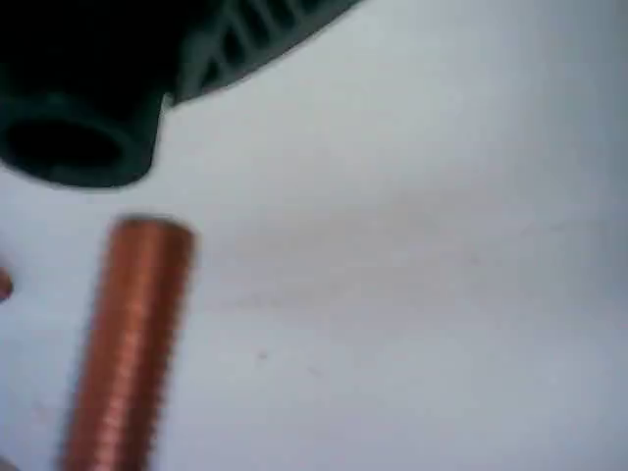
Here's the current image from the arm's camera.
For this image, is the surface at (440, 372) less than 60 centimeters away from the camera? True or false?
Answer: True.
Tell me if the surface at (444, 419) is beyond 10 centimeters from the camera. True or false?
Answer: True.
